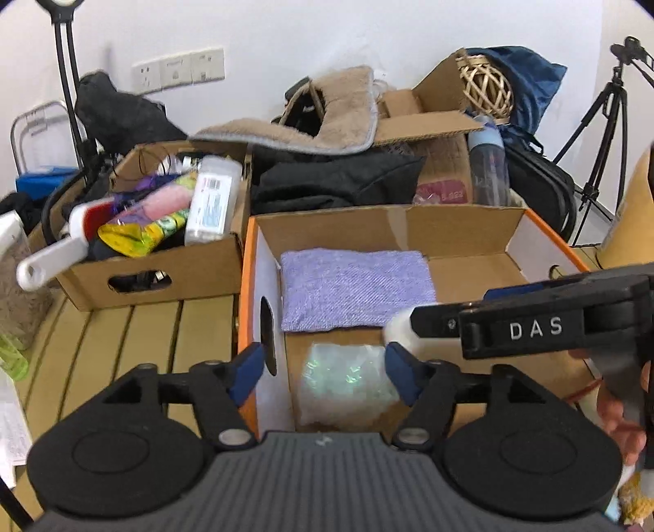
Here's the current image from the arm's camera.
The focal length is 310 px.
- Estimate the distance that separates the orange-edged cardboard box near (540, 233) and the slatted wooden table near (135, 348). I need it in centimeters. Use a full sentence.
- The straight-line distance between the orange-edged cardboard box near (540, 233) and the slatted wooden table near (135, 348) is 44.2 cm.
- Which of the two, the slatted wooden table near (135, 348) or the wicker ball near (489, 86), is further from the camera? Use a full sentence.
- Ranking the slatted wooden table near (135, 348) and the wicker ball near (489, 86) by depth, the farther comes out as the wicker ball.
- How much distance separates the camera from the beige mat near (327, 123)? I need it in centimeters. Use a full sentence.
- In this image, the depth of the beige mat near (327, 123) is roughly 42.6 cm.
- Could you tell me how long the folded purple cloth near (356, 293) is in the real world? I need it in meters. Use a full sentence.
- Along its longest axis, the folded purple cloth near (356, 293) measures 0.135 m.
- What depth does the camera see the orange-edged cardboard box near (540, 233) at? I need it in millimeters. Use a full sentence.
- The camera is separated from the orange-edged cardboard box near (540, 233) by 289 mm.
